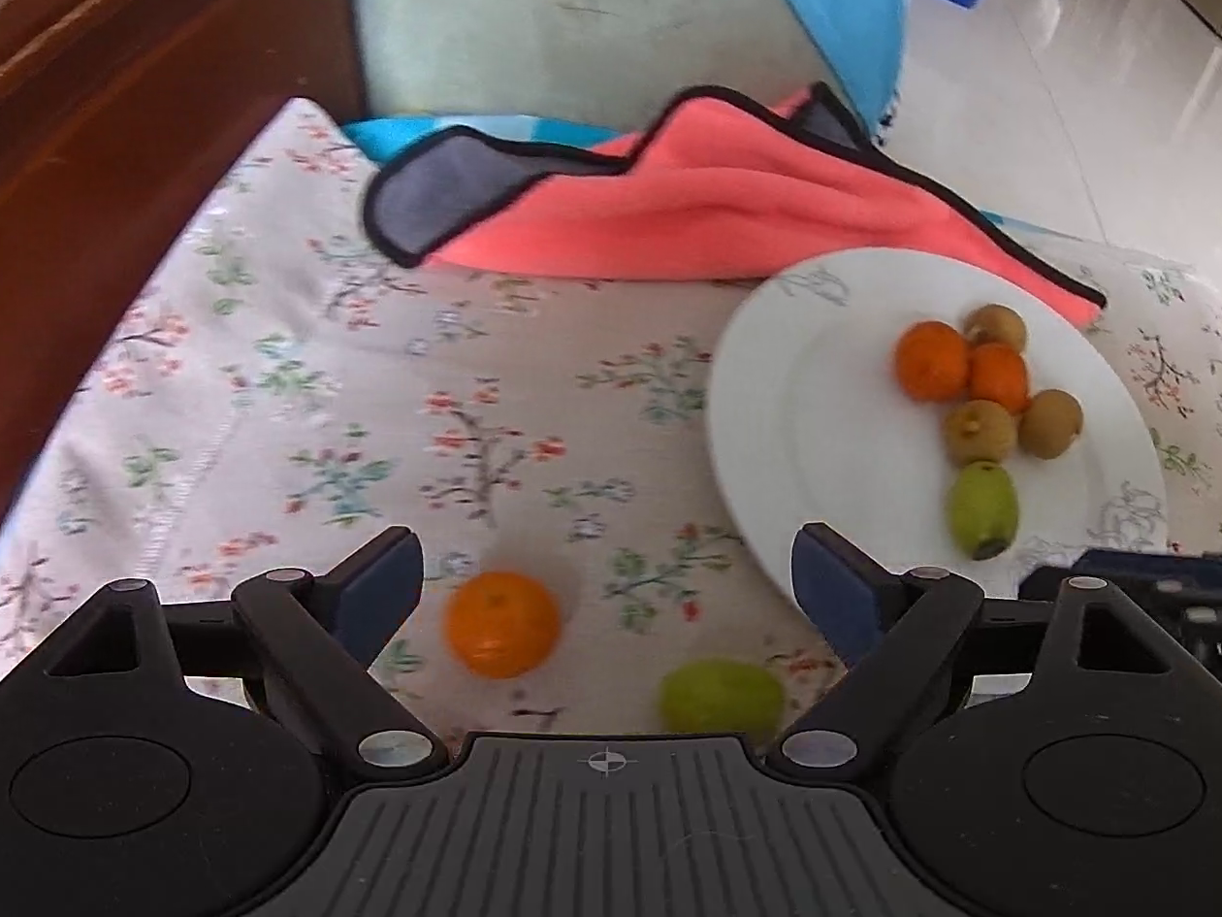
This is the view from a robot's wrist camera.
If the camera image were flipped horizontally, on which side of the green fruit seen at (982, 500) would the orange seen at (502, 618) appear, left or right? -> right
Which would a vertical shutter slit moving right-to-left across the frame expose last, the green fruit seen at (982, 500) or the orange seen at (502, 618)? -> the orange
